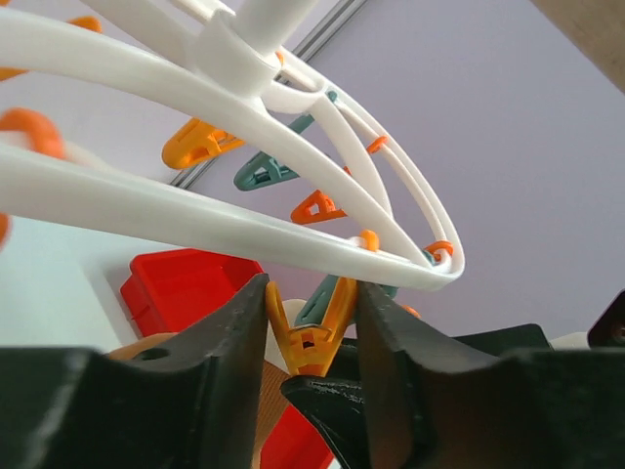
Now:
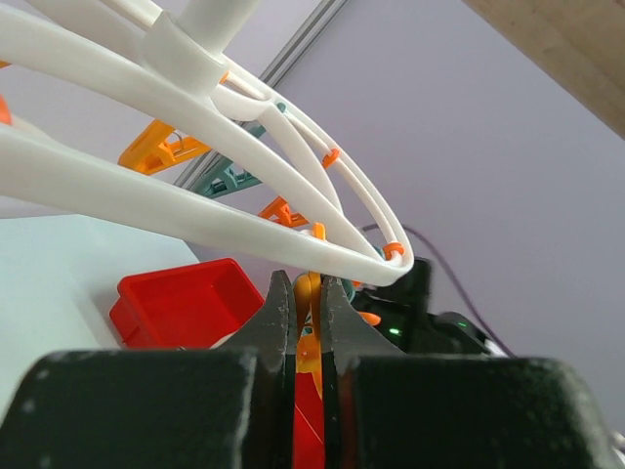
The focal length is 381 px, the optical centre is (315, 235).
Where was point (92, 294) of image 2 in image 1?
[104, 269]
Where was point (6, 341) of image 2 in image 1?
[20, 310]
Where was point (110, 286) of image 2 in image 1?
[123, 263]
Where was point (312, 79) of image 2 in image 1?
[339, 67]
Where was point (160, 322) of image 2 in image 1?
[169, 302]
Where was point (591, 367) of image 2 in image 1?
hidden
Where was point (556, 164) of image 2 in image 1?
[582, 175]
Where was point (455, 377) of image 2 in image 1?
on the gripper
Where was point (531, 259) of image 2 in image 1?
[546, 269]
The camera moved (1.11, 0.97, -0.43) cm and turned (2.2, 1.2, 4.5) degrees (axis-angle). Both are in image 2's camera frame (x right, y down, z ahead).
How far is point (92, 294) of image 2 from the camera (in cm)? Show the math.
In image 1: (104, 269)
Lens distortion: small
With the camera's turn undone = (104, 269) rotated by (-2.2, -1.2, -4.5) degrees = (96, 301)
Parallax in y = 301 − 294 = 7 px, too small to triangulate
Depth by eye ≈ 60.3 cm
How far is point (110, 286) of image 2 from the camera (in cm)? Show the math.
In image 1: (123, 263)
Lens distortion: small
With the camera's turn undone = (123, 263) rotated by (-2.2, -1.2, -4.5) degrees = (115, 294)
Parallax in y = 294 − 286 = 8 px, too small to triangulate
Depth by eye ≈ 64.0 cm
